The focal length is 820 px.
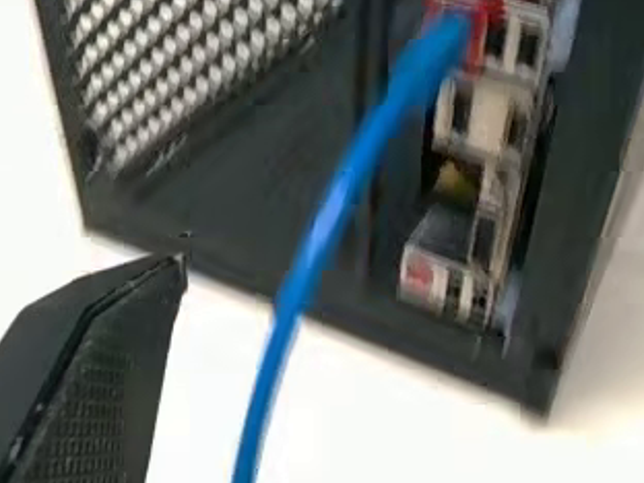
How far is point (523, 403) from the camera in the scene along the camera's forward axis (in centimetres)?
26.6

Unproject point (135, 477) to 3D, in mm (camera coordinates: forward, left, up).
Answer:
(87, 19, -25)

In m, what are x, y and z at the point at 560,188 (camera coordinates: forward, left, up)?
(0.213, -0.064, 0.014)

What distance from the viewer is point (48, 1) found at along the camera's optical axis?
25.4cm

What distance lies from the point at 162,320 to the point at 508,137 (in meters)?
0.138

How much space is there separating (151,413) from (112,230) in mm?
230

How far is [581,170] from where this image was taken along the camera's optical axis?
0.682ft

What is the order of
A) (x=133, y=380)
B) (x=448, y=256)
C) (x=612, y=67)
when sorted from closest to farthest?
(x=133, y=380)
(x=612, y=67)
(x=448, y=256)

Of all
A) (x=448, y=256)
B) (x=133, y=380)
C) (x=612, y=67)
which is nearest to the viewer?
(x=133, y=380)

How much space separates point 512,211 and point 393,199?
0.037 m

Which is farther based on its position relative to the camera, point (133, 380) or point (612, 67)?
point (612, 67)

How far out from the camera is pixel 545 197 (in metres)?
0.217

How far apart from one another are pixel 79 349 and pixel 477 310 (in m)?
0.193

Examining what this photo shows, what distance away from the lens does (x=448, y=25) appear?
200mm

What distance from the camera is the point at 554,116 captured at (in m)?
0.204

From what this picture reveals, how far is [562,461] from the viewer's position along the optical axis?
250mm

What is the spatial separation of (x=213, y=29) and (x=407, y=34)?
2.31 inches

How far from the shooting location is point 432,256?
0.249 metres

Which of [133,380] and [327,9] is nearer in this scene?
[133,380]

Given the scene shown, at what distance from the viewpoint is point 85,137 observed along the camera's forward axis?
288 mm

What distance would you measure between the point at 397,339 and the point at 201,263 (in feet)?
0.255

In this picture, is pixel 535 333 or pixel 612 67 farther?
pixel 535 333

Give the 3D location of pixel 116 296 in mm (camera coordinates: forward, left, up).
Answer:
(85, 21, -5)
